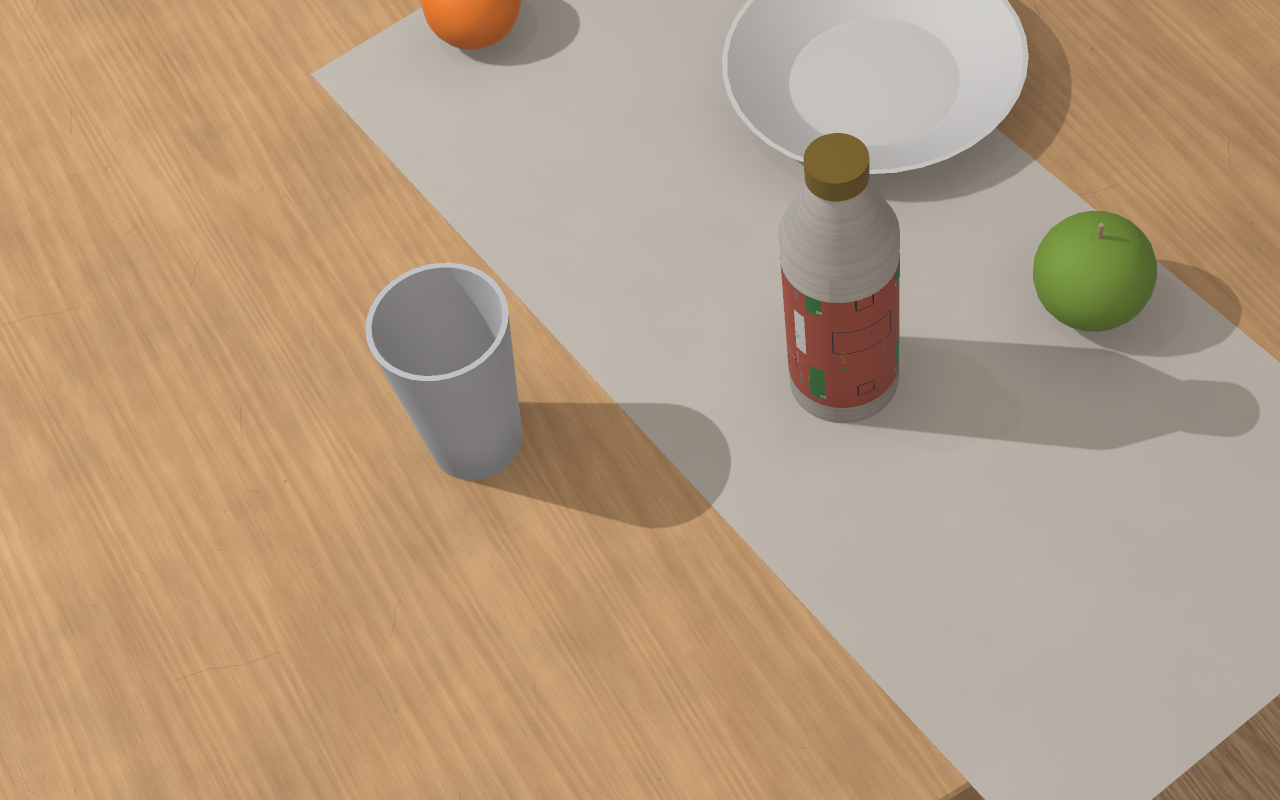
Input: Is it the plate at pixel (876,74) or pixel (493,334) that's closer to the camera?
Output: Pixel (493,334).
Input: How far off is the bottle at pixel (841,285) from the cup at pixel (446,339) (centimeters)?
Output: 21.6 cm.
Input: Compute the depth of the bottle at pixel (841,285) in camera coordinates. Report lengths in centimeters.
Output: 93.2 cm.
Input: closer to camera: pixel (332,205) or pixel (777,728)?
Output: Pixel (777,728).
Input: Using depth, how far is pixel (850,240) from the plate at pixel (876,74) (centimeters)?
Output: 27.1 cm.
